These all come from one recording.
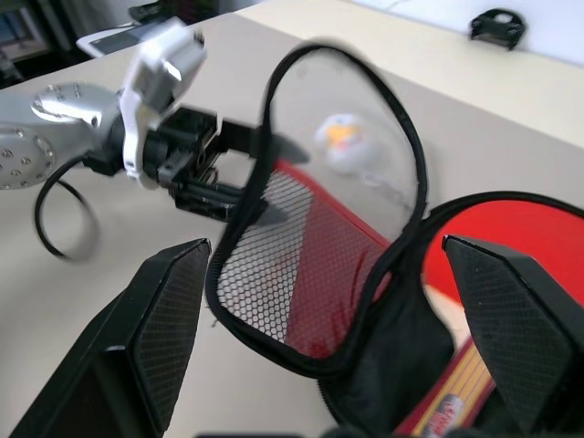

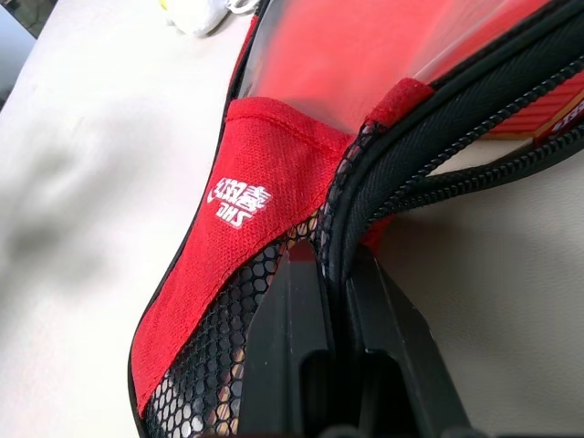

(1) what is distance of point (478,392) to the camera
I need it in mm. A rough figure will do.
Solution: About 98 mm.
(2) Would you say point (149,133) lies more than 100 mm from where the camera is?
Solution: Yes.
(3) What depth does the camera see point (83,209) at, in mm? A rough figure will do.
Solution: About 254 mm.
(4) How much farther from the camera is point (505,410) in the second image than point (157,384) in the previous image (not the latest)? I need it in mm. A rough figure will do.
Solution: 26 mm.
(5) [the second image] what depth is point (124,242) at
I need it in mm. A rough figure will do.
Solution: About 213 mm.
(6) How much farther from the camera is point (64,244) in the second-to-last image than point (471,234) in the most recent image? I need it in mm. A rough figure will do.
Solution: 204 mm.
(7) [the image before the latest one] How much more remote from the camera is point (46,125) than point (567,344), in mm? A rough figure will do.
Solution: About 194 mm.
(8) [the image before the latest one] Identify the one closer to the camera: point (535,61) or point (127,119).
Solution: Point (127,119).
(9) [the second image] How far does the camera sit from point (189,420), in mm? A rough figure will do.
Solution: About 111 mm.
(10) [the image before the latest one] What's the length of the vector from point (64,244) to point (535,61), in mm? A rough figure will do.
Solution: About 681 mm.
